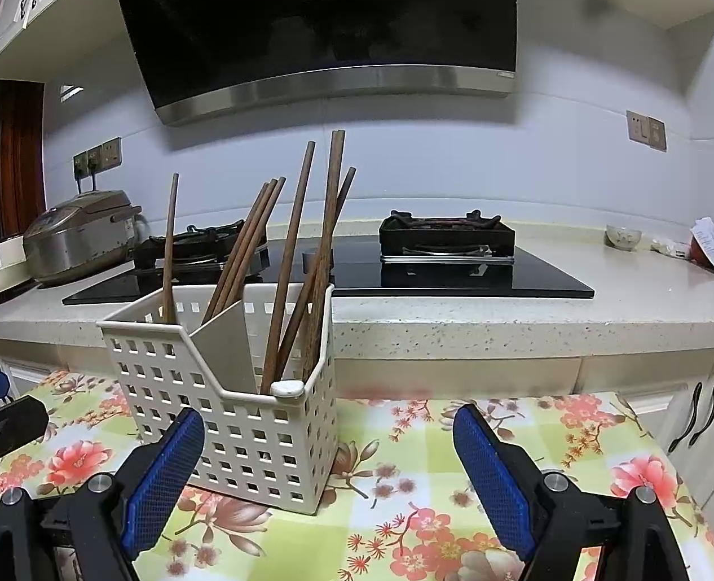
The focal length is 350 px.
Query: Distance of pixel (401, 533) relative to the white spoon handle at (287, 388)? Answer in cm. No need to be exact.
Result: About 13 cm apart.
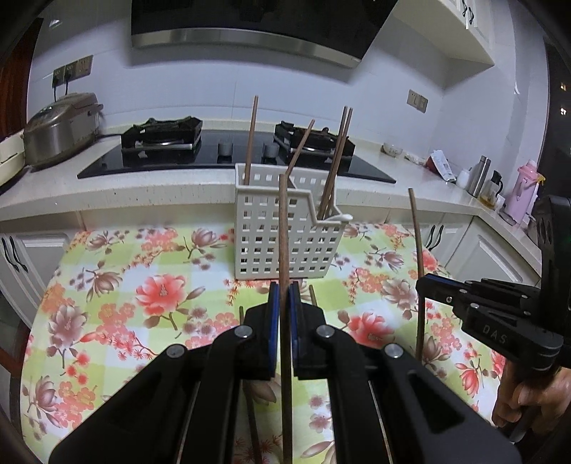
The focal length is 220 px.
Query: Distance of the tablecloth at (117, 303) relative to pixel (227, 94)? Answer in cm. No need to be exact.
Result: About 83 cm apart.
